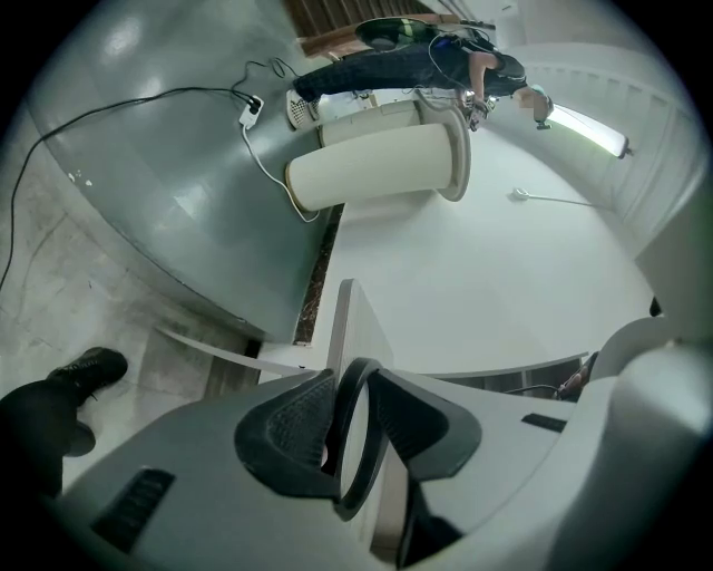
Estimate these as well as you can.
Q: How far does the spot at pixel (227, 258) lie from the point of view of this shot? (Unit: millimeters) No need to be exact. Number only.
A: 518
Q: I want to know how far the spot at pixel (476, 234) is from the camera. (Unit: millimeters) No need to be exact. Number only.
A: 749
Q: The spot at pixel (228, 199) vs the spot at pixel (330, 177): is the first one farther from the camera?
A: No
Q: Along the viewing direction, how far away is the spot at pixel (445, 207)? (Unit: millimeters) No need to be exact. Number only.
A: 905
